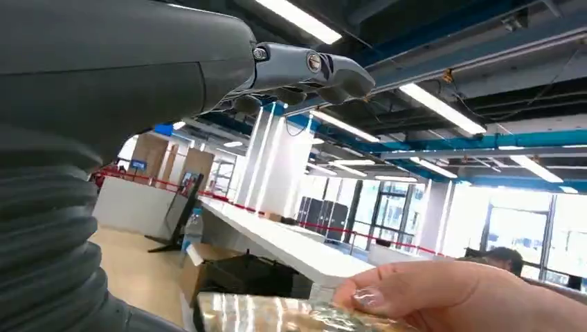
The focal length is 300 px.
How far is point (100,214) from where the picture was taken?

Around 136 cm.

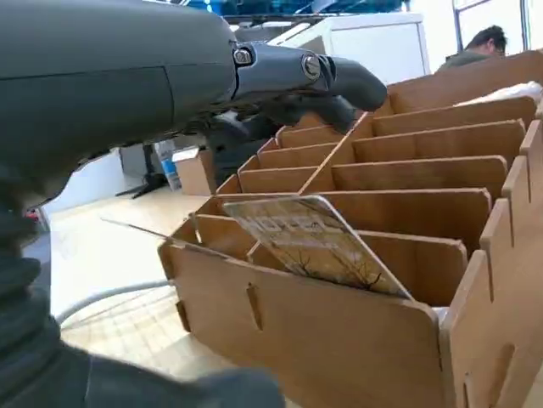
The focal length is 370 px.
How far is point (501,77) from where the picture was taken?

Around 19 cm.

